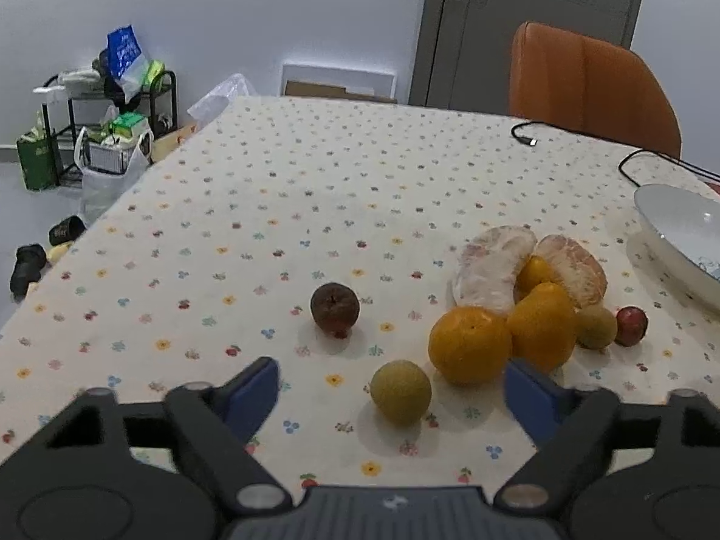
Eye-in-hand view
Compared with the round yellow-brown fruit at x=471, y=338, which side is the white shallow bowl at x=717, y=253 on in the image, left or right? right
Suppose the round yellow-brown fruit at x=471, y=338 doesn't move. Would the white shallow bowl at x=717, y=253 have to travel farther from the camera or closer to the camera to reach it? closer
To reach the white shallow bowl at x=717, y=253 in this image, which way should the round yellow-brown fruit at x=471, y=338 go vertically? up
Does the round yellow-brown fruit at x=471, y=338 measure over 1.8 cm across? Yes
